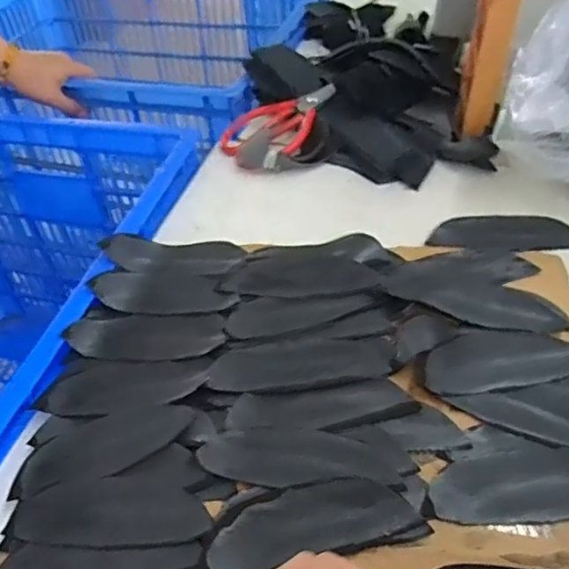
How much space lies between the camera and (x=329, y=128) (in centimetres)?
68.0

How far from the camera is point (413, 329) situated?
0.460 m

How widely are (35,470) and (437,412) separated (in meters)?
0.293

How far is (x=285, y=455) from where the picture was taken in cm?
39.5

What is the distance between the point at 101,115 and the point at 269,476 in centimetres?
63.6

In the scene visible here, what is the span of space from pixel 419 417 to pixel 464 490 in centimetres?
5.9

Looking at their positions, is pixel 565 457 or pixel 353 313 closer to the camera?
pixel 565 457

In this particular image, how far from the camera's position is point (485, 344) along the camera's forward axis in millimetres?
457

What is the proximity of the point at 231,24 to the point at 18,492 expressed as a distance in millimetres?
1027

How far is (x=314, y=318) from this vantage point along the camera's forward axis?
483mm

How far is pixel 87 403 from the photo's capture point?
425 mm

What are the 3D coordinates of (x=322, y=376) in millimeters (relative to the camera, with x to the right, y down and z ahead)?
(29, 72, 445)

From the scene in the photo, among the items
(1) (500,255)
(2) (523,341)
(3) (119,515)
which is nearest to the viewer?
(3) (119,515)

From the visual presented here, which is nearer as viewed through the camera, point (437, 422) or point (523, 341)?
point (437, 422)

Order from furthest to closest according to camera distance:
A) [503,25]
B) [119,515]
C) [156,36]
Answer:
1. [156,36]
2. [503,25]
3. [119,515]

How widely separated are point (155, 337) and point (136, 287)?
61 millimetres

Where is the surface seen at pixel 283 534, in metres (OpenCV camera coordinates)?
(-0.001, 0.159, 0.354)

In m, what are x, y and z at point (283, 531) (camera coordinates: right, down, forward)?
(-0.001, 0.158, 0.355)

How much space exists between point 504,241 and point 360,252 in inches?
5.28

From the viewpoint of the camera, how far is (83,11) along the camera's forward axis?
4.063 ft

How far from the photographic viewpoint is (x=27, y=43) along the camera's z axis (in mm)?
1256

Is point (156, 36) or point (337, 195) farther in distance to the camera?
point (156, 36)

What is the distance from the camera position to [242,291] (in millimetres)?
509
